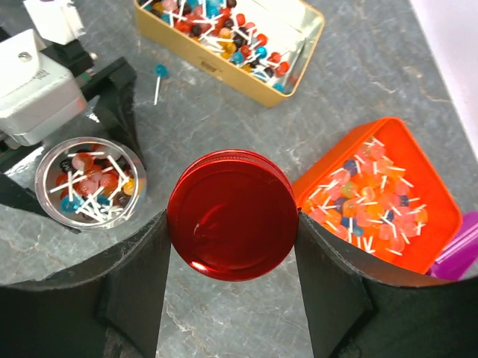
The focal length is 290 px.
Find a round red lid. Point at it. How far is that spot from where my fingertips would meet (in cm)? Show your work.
Where the fingertips would meet: pixel (233, 220), depth ≈ 14.9 cm
Round red lid: pixel (233, 215), depth ≈ 13.3 cm
Forward = object depth − fingertip depth = 13.3 − 14.9 = -1.6 cm
Right of the fingertips ≈ 0.0 cm
Down from the fingertips ≈ -0.4 cm
Total distance = √(forward² + right² + down²) = √((-1.6)² + 0.0² + (-0.4)²) = 1.6 cm
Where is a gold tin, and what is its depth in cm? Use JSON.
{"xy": [293, 25], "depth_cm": 38.0}
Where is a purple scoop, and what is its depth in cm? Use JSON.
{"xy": [458, 255], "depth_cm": 40.7}
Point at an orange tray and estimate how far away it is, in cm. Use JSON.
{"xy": [390, 130], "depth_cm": 38.4}
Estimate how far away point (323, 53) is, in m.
0.400
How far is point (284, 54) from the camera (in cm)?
37.6
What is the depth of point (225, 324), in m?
0.344
